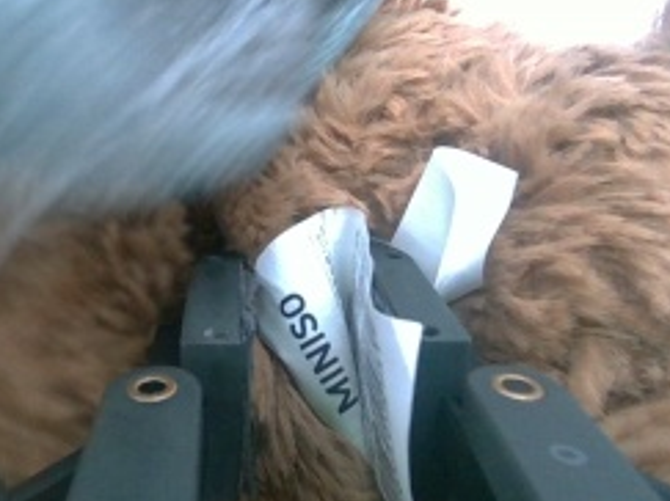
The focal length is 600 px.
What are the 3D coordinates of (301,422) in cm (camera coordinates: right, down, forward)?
(-0.5, 2.5, 8.7)

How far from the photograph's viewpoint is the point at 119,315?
0.097 m

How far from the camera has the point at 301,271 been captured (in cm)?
9.0

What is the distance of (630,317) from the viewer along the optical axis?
0.286ft

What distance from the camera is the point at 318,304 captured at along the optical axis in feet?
0.290

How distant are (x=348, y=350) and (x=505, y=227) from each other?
0.030 m

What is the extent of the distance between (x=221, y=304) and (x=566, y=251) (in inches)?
1.94

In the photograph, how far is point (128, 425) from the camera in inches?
2.38

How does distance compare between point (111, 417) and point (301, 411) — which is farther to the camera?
point (301, 411)

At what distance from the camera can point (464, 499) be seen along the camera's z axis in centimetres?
7.3

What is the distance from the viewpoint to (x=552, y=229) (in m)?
0.092

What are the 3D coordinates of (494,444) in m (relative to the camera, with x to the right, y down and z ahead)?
(0.016, 0.020, 0.066)

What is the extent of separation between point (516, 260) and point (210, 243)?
0.165 feet

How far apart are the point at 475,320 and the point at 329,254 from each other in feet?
0.080

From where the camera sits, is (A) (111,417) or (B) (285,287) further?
(B) (285,287)

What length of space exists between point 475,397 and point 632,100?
0.175 ft

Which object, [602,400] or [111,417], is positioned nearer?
[111,417]

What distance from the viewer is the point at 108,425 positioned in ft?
0.197

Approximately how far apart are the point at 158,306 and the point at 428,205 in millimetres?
47

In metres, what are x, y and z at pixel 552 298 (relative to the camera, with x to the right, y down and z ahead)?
(0.030, 0.007, 0.090)

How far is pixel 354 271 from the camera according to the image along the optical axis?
8.9 cm
